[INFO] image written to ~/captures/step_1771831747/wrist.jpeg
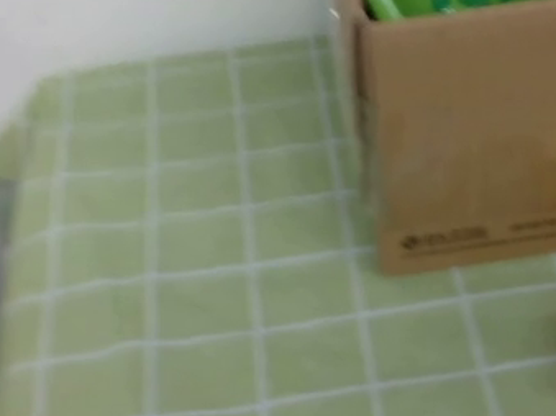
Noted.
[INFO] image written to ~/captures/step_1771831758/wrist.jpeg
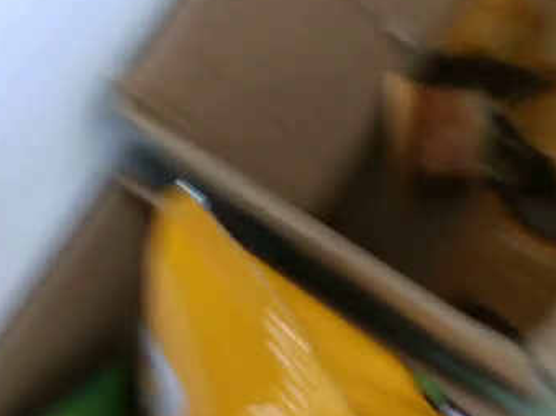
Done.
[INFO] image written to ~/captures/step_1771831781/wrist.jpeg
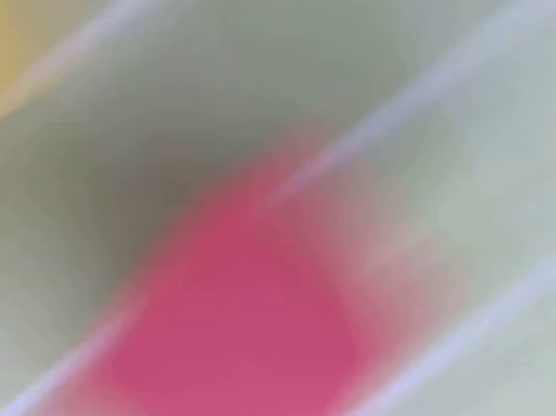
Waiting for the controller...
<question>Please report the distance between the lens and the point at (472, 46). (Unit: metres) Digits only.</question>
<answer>0.192</answer>
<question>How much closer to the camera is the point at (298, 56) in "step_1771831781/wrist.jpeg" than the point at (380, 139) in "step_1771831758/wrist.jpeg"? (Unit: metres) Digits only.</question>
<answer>0.314</answer>
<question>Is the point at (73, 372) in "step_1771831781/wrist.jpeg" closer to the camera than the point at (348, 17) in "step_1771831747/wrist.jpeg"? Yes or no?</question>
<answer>Yes</answer>
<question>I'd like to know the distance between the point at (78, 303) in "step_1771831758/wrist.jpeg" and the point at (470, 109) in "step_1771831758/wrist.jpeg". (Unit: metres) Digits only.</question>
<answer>0.204</answer>
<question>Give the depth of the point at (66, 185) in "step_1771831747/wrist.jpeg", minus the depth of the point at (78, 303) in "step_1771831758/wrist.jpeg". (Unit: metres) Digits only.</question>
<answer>0.174</answer>
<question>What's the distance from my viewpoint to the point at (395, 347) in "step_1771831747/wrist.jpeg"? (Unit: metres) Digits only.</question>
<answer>0.471</answer>
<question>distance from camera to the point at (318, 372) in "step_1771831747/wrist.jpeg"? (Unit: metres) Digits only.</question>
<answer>0.467</answer>
